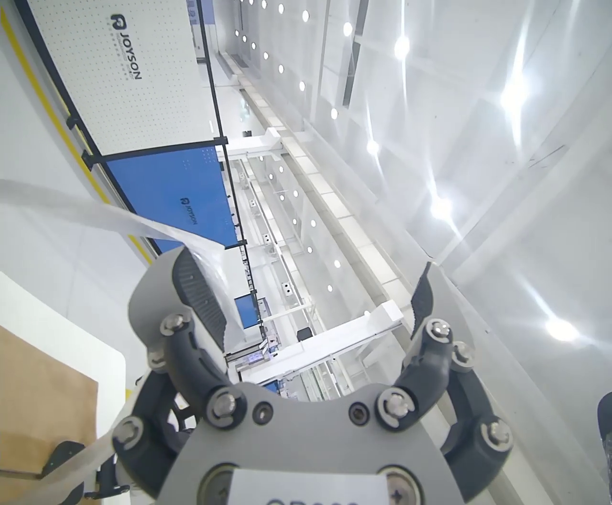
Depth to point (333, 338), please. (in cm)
Depth: 594.4 centimeters.
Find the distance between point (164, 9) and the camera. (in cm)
Approximately 133.6 centimeters.
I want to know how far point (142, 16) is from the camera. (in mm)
It's about 1322 millimeters away.
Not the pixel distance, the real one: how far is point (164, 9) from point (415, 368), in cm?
Around 228.8 centimeters, point to point.
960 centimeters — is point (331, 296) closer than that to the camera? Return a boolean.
True
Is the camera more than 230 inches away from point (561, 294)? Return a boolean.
False
